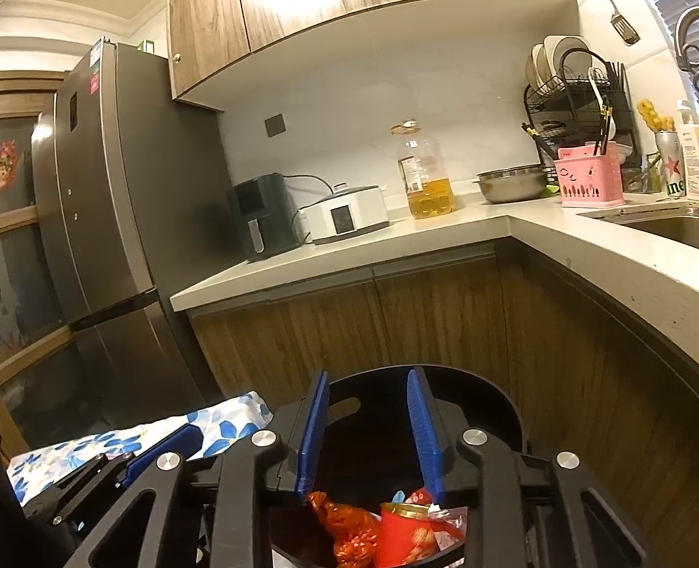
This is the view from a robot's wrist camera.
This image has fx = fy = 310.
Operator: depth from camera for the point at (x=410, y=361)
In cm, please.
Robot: 78.7
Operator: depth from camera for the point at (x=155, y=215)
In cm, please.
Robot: 86.5
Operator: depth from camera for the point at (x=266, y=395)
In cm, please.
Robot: 92.7
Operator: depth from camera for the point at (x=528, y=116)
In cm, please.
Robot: 97.0
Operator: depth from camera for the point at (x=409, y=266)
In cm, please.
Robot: 72.0
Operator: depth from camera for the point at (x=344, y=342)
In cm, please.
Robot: 81.0
